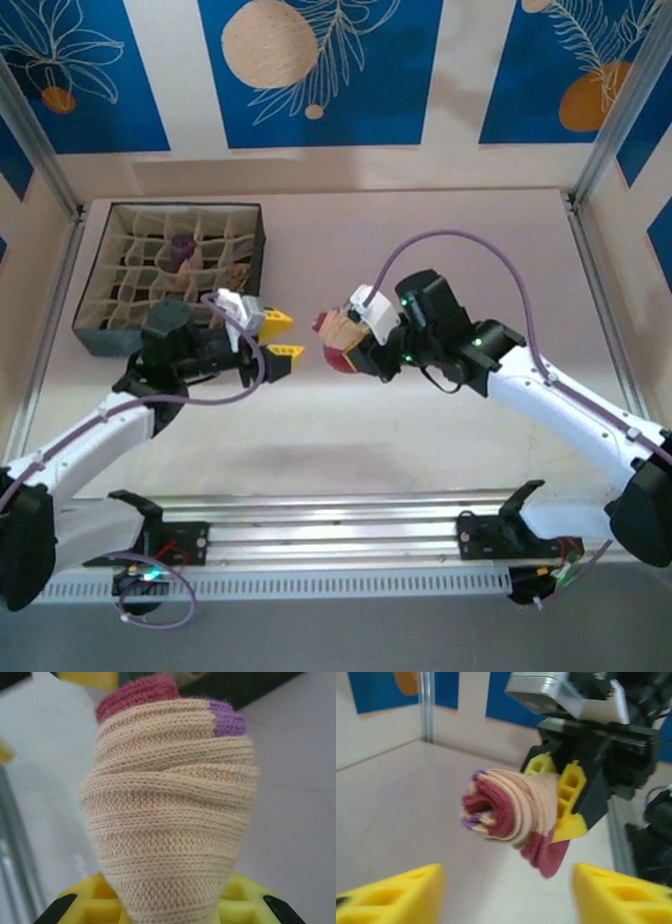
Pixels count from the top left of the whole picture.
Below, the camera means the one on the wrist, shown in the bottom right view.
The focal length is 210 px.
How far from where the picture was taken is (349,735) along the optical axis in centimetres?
54.7

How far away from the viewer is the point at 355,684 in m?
0.52

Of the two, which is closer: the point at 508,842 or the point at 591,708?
the point at 508,842

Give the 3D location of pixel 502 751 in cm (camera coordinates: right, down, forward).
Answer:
(-0.6, -17.8, 78.8)

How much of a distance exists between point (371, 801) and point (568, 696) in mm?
483

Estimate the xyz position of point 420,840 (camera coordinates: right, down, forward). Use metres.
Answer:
(-0.158, 0.081, 0.390)

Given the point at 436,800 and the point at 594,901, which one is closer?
the point at 594,901

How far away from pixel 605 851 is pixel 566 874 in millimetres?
125

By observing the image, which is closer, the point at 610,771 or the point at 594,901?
the point at 594,901

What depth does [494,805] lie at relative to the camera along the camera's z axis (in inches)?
4.59

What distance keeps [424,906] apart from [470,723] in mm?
779

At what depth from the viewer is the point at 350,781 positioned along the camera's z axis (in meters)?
0.51

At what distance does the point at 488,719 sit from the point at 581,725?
2.082 ft

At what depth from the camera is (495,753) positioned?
80.1cm

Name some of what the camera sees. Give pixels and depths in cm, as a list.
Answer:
- rolled socks [506, 806]: 11.4 cm

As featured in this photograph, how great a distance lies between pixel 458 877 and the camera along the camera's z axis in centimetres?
33.8

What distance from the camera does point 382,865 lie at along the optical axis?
0.33 m

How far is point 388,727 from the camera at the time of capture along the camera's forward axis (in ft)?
2.17
